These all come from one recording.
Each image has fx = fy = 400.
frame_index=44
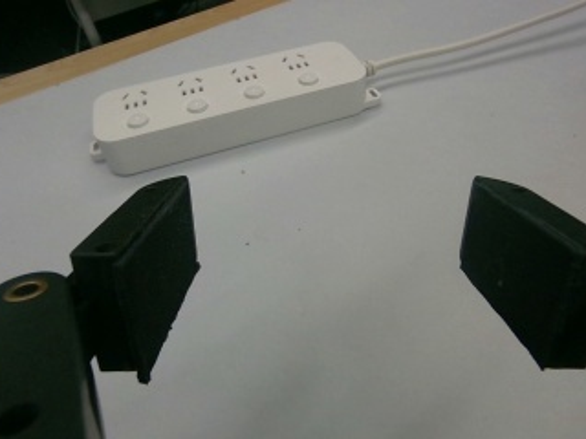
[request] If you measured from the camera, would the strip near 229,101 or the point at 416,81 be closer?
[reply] the strip near 229,101
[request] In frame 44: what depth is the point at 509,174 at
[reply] 26.1 cm, roughly.
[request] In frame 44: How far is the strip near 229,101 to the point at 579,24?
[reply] Roughly 36.4 cm.
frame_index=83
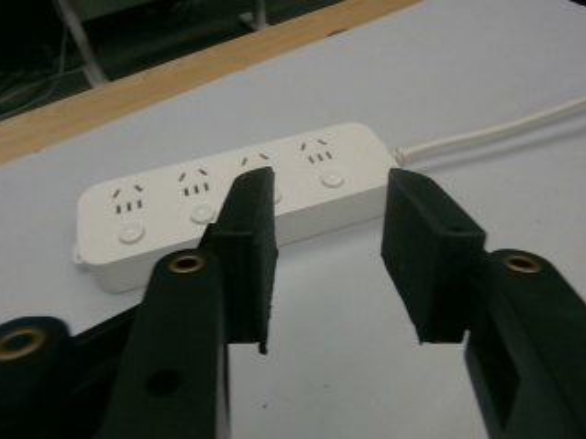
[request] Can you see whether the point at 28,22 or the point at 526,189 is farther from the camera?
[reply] The point at 28,22 lies farther out.
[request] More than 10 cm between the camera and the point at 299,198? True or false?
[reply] true
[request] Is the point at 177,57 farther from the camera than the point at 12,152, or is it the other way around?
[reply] My answer is the point at 177,57.
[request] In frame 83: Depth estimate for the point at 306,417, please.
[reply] 19.6 cm or so.
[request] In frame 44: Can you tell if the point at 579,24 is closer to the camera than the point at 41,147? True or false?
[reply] false
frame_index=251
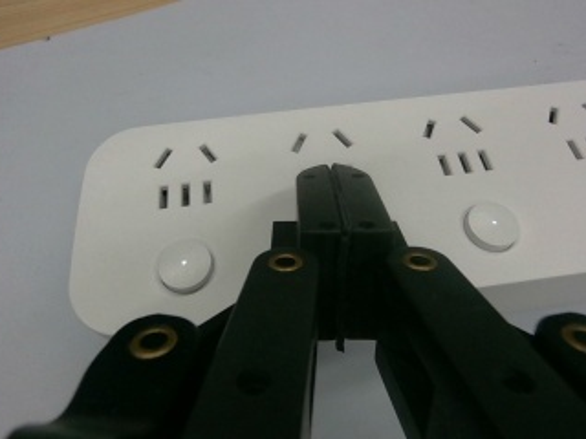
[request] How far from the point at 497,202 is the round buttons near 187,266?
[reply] Around 8.8 cm, point to point.
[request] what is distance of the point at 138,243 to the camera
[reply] The camera is 10.8 cm from the point at 138,243.
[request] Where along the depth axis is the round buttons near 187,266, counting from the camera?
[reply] Depth: 10.3 cm.
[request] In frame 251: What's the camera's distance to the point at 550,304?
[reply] 11.9 cm or so.
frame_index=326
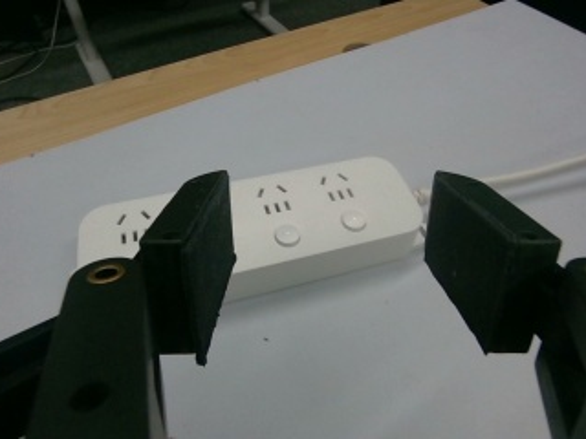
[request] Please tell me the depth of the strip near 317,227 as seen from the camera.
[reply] Approximately 23.7 cm.
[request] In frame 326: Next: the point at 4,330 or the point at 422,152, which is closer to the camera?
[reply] The nearer one is the point at 4,330.
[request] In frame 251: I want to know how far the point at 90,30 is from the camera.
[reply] Approximately 20.1 cm.
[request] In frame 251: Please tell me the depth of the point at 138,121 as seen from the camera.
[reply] It's about 17.2 cm away.
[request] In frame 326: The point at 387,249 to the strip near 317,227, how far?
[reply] Close to 4.7 cm.
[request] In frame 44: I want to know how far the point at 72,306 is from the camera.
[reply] I'd say 6.9 cm.
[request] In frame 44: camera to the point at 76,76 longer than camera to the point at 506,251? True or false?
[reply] true
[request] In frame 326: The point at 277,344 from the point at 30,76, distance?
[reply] roughly 160.9 cm
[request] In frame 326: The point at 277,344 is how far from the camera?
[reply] Roughly 22.5 cm.
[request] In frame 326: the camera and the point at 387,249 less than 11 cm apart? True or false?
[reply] false
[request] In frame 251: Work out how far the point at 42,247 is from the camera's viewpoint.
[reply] Roughly 14.5 cm.
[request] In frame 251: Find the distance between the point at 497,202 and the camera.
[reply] Maybe 11.2 cm.
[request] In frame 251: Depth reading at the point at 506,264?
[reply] The camera is 10.4 cm from the point at 506,264.
